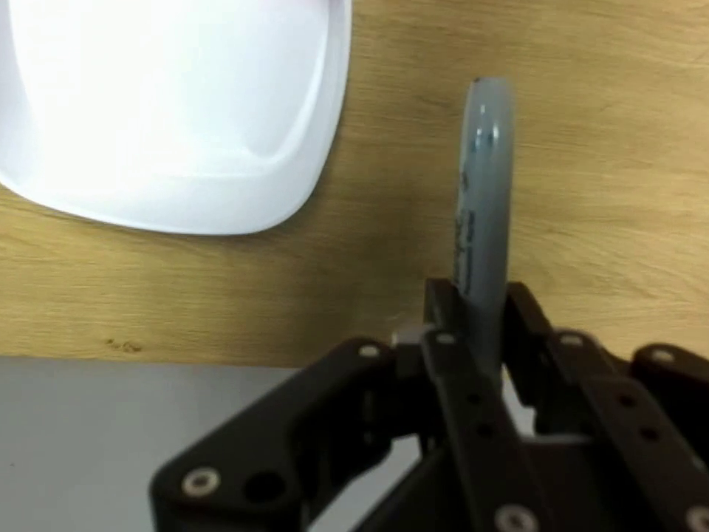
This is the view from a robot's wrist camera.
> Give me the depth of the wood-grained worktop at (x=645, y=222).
Roughly 38.9 centimetres.
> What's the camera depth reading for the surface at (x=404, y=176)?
Somewhere near 35.5 centimetres.
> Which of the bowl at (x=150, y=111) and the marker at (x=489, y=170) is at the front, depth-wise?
The marker sits closer.
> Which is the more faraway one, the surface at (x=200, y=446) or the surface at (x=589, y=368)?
The surface at (x=589, y=368) lies farther out.
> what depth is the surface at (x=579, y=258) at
Looks like 39.9 centimetres.
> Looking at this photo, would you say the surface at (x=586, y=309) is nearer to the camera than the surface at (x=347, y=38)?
nope
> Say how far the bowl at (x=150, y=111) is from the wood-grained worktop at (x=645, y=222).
My estimate is 34.3 centimetres.
